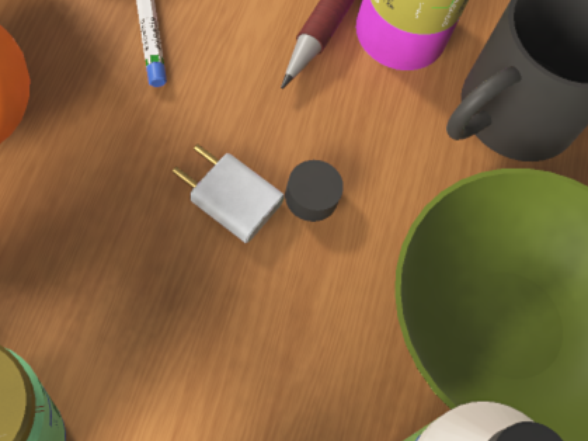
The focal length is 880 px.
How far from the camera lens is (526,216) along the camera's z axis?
50.2 centimetres

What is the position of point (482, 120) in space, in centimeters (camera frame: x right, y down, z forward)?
(11.1, -5.9, 51.8)

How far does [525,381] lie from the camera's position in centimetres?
48.3

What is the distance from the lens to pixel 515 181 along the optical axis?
19.14 inches

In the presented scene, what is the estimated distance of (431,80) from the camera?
0.554 meters

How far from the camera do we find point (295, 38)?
55.4 centimetres

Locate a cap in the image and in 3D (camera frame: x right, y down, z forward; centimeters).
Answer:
(313, 190), at (1.1, -1.7, 49.6)

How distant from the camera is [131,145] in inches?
20.16

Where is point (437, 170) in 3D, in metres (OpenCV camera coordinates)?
(0.086, -0.030, 0.530)

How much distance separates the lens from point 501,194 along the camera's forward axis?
19.37 inches

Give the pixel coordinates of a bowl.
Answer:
(539, 305)

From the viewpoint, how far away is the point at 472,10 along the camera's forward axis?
22.80 inches
